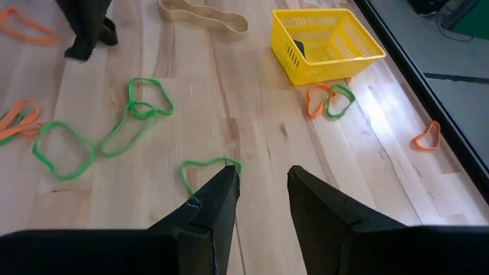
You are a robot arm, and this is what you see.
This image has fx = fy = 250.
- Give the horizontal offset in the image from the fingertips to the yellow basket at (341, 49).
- Just about 160 millimetres to the right.
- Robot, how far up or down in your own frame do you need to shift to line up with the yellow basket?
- Shift 45 millimetres up to line up.
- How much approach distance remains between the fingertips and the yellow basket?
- 359 millimetres more.
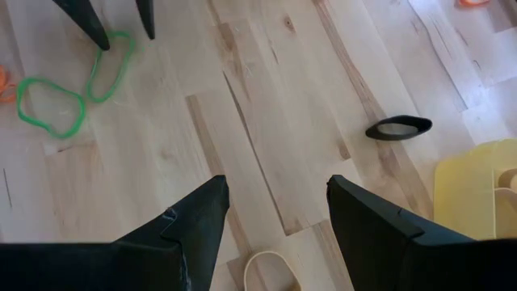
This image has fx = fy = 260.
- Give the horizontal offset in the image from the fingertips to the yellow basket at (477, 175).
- Just about 170 millimetres to the right.
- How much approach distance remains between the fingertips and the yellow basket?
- 96 millimetres more.
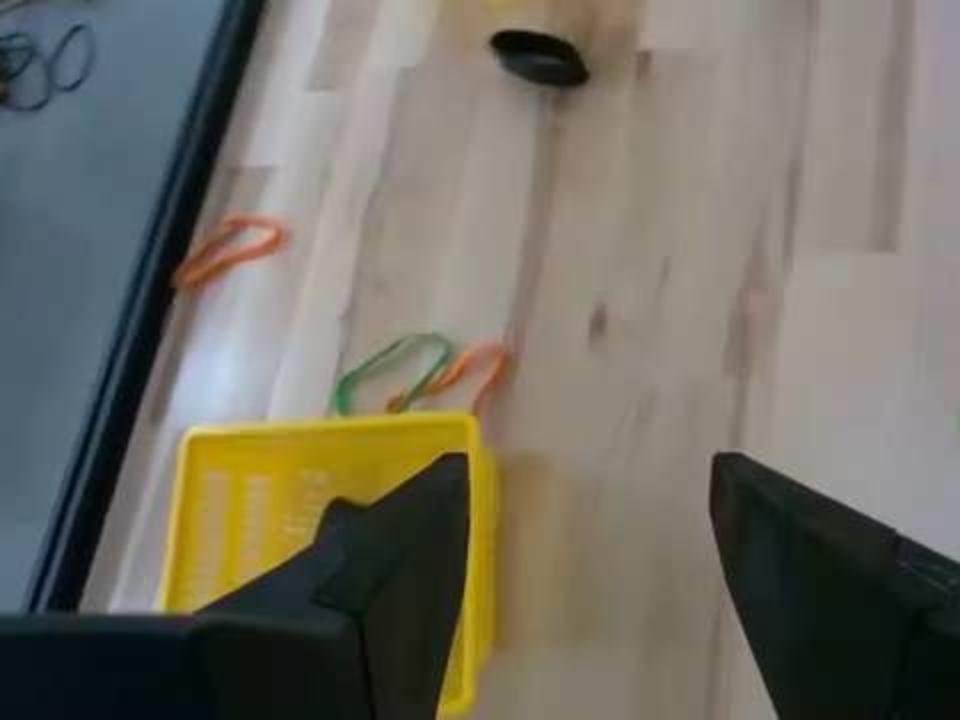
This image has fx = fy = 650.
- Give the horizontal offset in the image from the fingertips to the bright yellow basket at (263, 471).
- Just about 150 millimetres to the left.
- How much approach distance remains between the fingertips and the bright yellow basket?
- 196 millimetres more.
